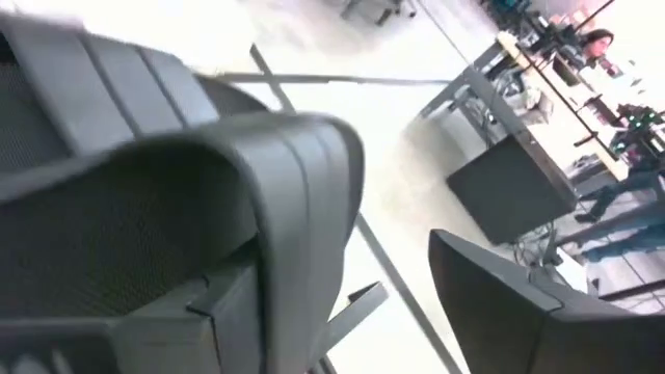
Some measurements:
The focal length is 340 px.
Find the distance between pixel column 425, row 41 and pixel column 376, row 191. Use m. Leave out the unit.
2.73

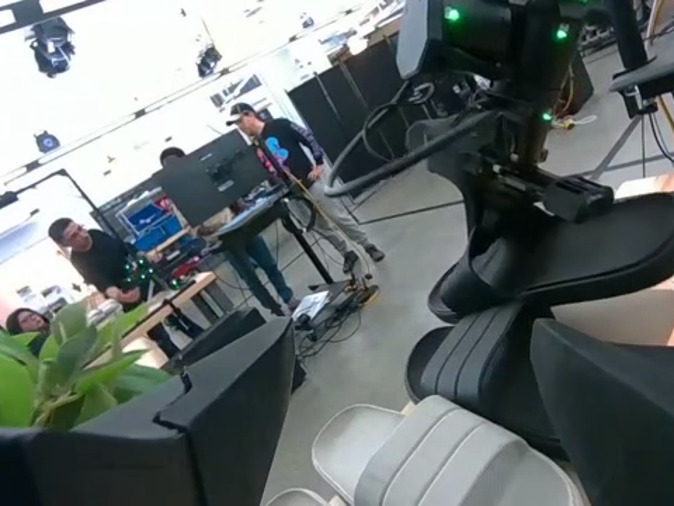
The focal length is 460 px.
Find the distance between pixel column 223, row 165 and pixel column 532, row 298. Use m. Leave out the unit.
3.01

